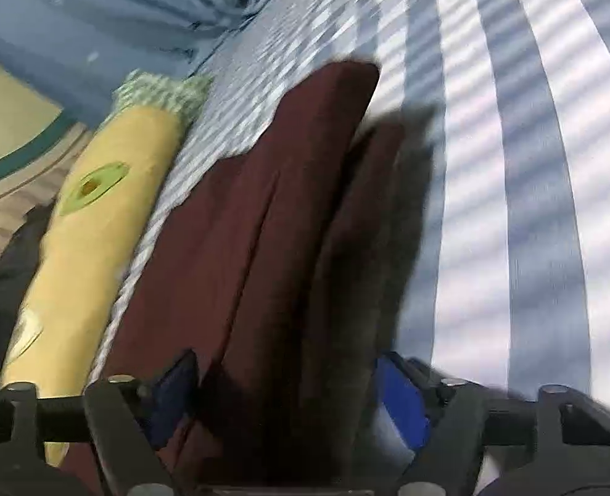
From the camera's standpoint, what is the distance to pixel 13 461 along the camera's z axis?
0.178 feet

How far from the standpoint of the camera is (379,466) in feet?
0.436

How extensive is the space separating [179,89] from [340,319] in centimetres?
90.5

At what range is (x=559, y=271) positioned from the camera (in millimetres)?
131

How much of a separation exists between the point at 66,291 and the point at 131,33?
1.042 meters

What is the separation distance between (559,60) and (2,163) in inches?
66.96

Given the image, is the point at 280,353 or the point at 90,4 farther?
the point at 90,4

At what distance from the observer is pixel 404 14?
322 millimetres

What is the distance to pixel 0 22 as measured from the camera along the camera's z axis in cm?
126.7

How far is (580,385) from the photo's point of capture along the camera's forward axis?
4.20 inches

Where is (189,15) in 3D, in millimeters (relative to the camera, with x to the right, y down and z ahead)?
(-326, -665, 1168)

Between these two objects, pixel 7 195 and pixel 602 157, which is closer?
pixel 602 157

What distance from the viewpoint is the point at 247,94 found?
62.6cm

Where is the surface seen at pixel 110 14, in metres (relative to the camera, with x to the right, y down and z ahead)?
(-0.608, -0.741, 1.231)

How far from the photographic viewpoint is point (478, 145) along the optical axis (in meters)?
0.191

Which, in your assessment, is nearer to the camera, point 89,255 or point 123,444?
point 123,444

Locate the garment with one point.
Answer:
(258, 219)

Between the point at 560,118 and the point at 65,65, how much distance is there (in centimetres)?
173.5
